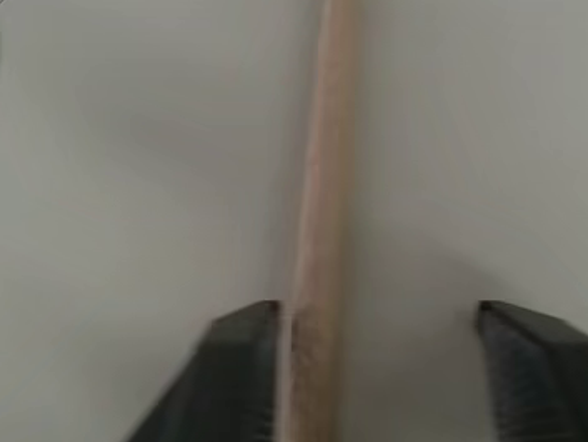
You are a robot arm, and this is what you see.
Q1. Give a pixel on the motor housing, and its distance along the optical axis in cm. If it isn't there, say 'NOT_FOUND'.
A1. NOT_FOUND

Q2. Give me the range from the camera to the wooden chopstick. [cm] Answer in a sentence. If it isn't there, say 'NOT_FOUND'.
A2. Measured from the camera, the wooden chopstick is 10.1 centimeters away.

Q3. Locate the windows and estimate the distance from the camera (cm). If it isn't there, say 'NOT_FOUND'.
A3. NOT_FOUND

